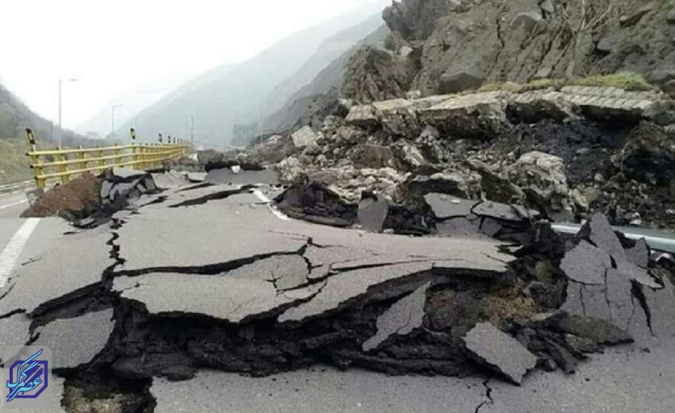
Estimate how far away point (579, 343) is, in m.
3.719
